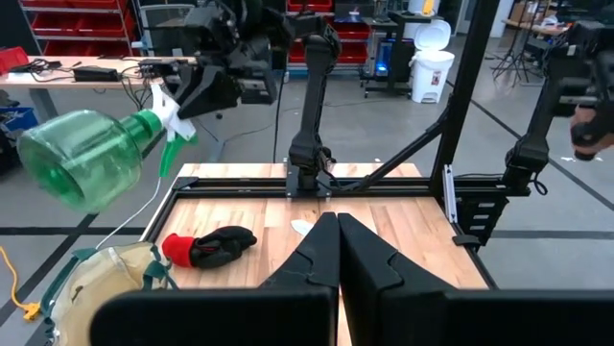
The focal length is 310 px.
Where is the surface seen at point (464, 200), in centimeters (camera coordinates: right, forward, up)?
(44.7, 89.0, -7.0)

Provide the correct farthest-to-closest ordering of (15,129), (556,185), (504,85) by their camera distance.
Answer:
(504,85) > (15,129) > (556,185)

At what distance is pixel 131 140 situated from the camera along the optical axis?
0.963 ft

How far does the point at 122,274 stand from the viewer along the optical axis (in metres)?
0.528

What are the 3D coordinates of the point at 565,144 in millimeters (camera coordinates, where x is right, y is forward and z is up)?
(2638, 3166, 322)

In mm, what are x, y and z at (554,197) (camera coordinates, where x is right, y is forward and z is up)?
(1910, 2400, -168)

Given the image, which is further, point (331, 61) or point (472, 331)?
point (331, 61)

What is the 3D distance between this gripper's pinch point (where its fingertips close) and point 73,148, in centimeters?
24.9

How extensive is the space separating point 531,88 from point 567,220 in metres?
3.268

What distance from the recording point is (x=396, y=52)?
396.8 cm

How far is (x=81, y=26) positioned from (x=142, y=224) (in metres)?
3.755

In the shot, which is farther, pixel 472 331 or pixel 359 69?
pixel 359 69

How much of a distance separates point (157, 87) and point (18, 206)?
2.609 metres

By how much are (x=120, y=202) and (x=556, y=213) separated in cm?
316.3

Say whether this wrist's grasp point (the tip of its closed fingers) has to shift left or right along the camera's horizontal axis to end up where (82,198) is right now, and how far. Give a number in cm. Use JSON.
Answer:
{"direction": "left", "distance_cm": 21.1}

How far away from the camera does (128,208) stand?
218.0cm

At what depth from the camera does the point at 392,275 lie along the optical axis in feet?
0.207

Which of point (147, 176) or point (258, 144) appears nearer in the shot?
point (147, 176)

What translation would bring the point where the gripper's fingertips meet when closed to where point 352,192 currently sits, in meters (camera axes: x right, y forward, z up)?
(0.112, 0.772, -0.028)

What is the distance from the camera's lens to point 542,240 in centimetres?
200.0

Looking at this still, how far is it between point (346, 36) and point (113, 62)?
3254mm

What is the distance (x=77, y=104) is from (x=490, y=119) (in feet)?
15.626

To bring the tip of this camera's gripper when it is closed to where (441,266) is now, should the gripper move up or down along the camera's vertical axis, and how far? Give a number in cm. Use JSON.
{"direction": "down", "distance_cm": 18.0}

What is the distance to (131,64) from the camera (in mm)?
2154

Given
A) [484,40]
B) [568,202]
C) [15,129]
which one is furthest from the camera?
[15,129]

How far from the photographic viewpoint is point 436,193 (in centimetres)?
88.1

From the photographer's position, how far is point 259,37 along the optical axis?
0.478 m
